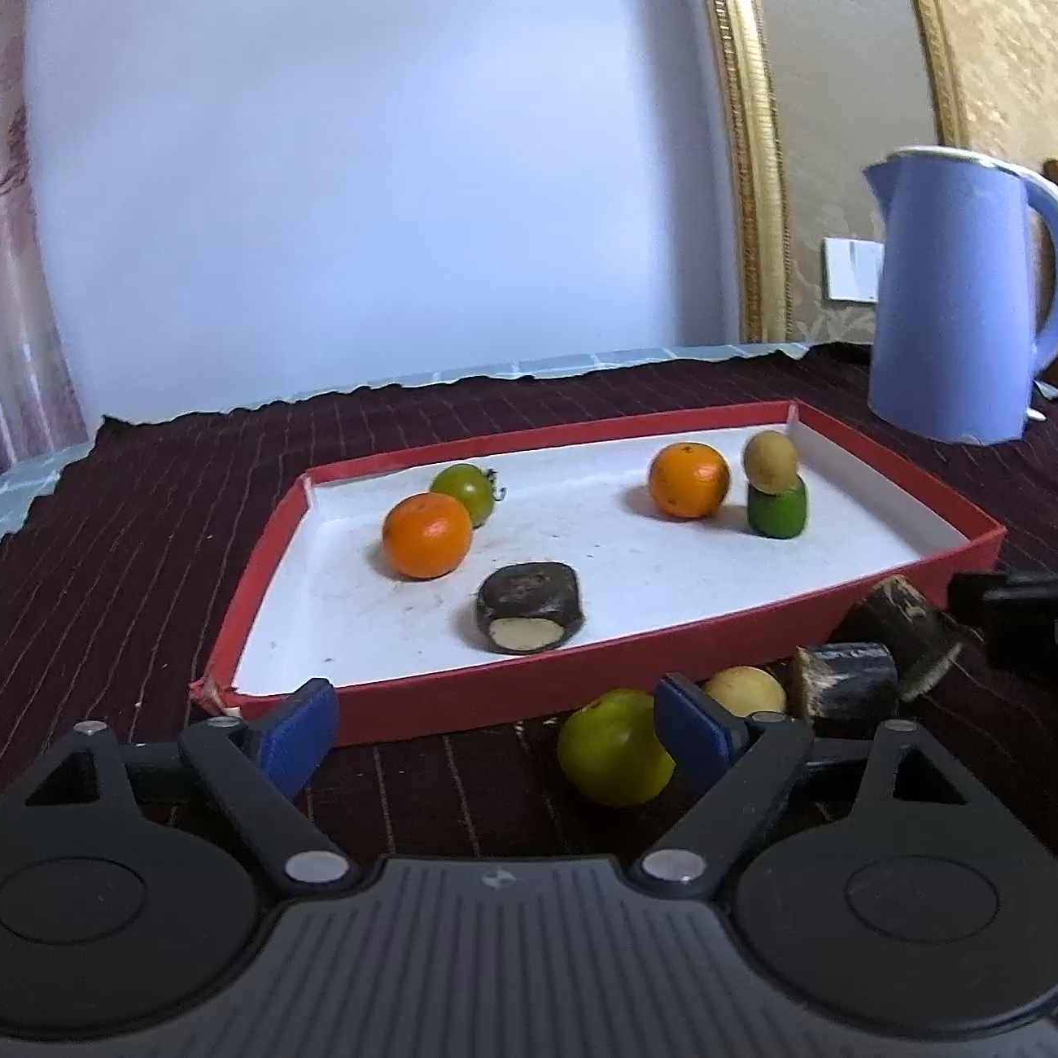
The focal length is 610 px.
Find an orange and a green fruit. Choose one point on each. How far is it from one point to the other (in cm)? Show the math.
Orange: at (428, 526), depth ≈ 27.5 cm
Green fruit: at (614, 758), depth ≈ 15.2 cm
Difference across the image ≈ 8.9 cm
Depth difference = 27.5 - 15.2 = 12.3 cm
Straight-line distance = √(difference across the image² + depth difference²) = √(8.9² + 12.3²) = 15.2 cm
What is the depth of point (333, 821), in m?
0.168
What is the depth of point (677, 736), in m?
0.115
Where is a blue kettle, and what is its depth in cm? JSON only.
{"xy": [961, 351], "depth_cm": 34.0}
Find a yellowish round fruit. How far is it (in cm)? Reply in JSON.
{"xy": [745, 688], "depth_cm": 16.9}
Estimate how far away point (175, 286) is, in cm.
89.0
